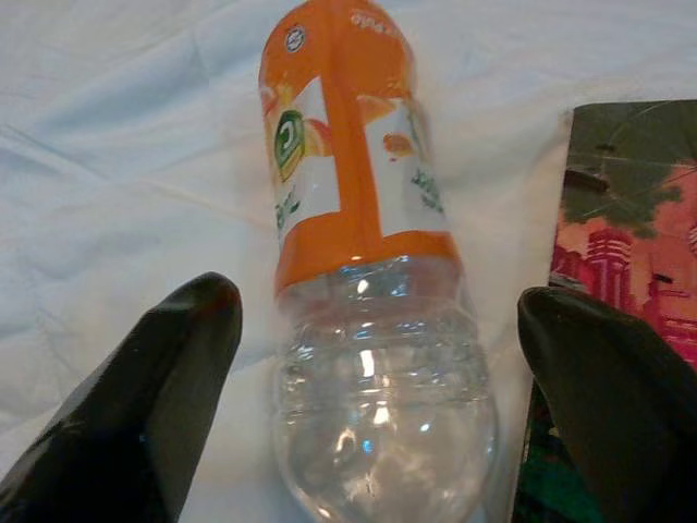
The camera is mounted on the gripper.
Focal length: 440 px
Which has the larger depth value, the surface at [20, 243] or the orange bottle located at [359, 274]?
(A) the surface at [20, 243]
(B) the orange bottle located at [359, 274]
(A) the surface at [20, 243]
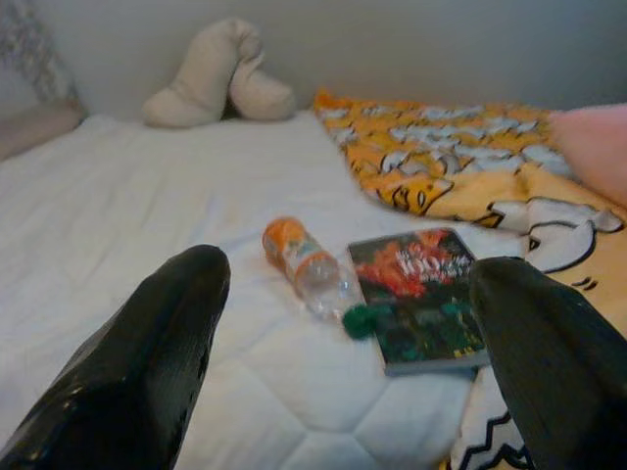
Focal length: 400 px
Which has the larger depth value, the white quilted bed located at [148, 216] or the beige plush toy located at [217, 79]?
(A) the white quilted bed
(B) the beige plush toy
(B) the beige plush toy
